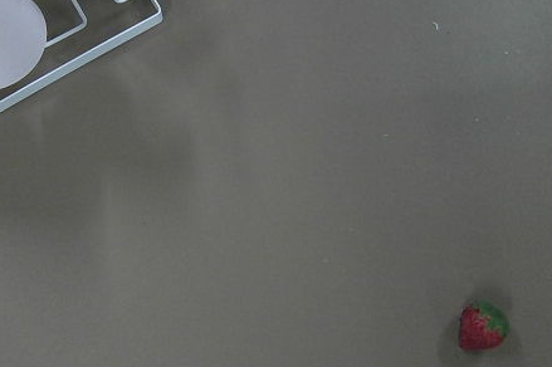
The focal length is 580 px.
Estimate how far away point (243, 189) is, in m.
0.45
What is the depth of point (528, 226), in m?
0.44
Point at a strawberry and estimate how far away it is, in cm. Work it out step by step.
Pixel: (483, 322)
Endpoints: (484, 302), (484, 348)
Span in the image = 348 − 302 = 46 px
Real span ≈ 3.1 cm
Depth = focal length × real span / span in the image = 580 × 3.1 / 46 = 39.1 cm
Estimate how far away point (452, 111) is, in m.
0.46
